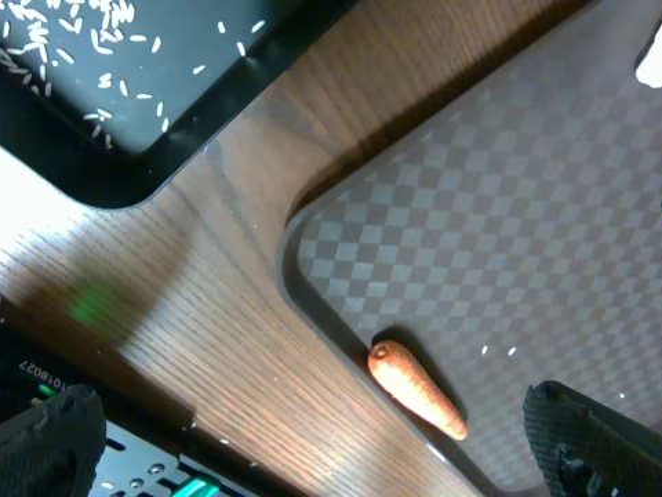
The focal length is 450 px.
Before grasping the carrot at (400, 374), should you move the gripper right? Yes or no?
Yes.

How far is the carrot at (400, 374) from me, looking through this camera (cm)? A rough figure will do. Leave out the unit.
29

